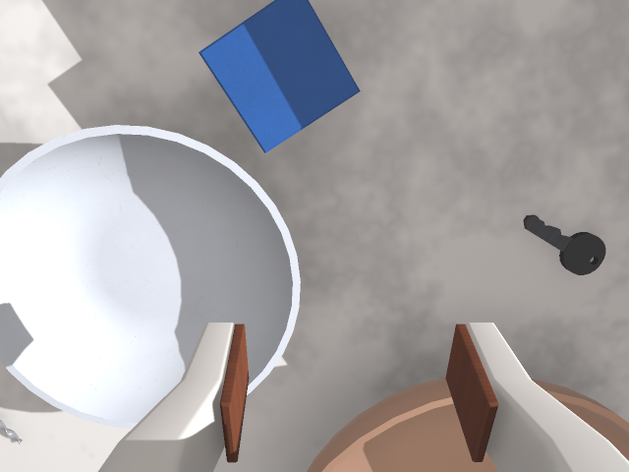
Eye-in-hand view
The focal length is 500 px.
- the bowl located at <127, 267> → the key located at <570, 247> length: 20.1 cm
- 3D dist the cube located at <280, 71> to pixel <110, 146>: 7.0 cm
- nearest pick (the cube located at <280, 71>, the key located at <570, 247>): the cube
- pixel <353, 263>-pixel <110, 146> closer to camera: pixel <110, 146>
